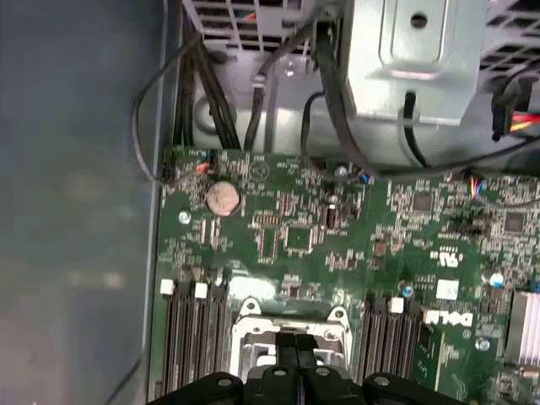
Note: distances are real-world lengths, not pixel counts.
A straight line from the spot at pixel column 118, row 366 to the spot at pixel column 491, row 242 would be nine inches long.
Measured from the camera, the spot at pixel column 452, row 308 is eight inches away.
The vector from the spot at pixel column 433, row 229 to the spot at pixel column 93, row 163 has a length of eight inches.
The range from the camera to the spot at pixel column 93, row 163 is five inches.
